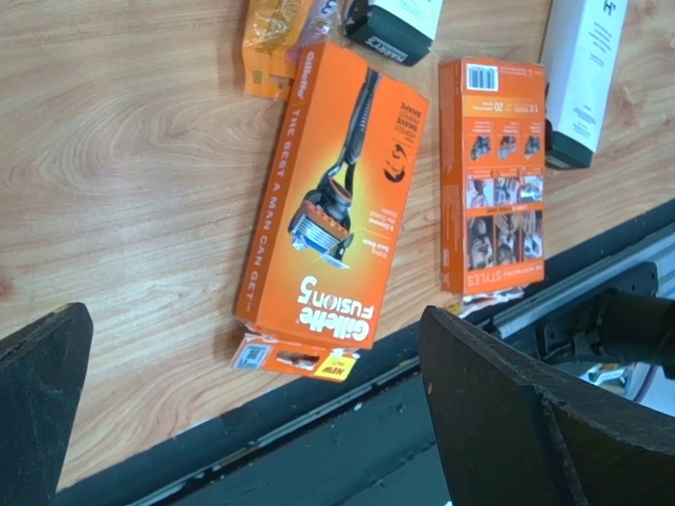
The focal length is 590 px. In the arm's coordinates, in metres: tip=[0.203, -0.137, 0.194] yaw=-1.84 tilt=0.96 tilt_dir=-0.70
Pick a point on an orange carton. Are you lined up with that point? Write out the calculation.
Orange carton: pixel (354, 114)
Spot straight below the gripper: (74, 270)
Error right in the picture: about 0.165 m
Error up in the picture: about 0.094 m
Picture right, in the arm's axes = (cos(yaw), sin(yaw)) = (cos(-1.84), sin(-1.84)) = (-0.266, -0.964)
Picture up, in the arm's axes = (-sin(yaw), cos(yaw)) = (0.964, -0.266)
Move = error right * picture right + error up * picture up = 0.165 * (-0.266, -0.964) + 0.094 * (0.964, -0.266) = (0.047, -0.184) m
Goal = tip + move = (0.203, -0.137) + (0.047, -0.184) = (0.250, -0.321) m
Distance to move = sqrt(0.047^2 + (-0.184)^2) = 0.190 m
Lined up (within 0.02 m)? 0.190 >= 0.02, so no
